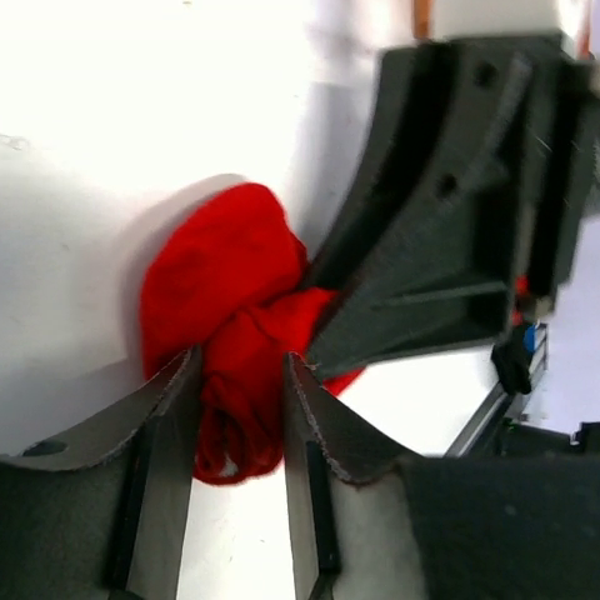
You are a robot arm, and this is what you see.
Q1. Checking: how far is the fabric at (238,363) from my camera right now in inches? Leave out the unit.
A1. 6.0

